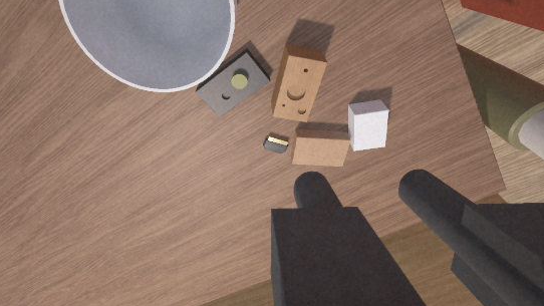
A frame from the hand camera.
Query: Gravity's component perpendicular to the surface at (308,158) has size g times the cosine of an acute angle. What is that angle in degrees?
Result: 0 degrees.
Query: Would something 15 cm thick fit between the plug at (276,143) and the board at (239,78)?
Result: No.
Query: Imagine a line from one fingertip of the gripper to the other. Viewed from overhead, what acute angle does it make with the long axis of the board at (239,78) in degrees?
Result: 38 degrees.
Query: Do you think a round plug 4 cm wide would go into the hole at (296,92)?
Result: No.
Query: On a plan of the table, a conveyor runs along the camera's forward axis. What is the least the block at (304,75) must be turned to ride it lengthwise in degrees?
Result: 16 degrees.
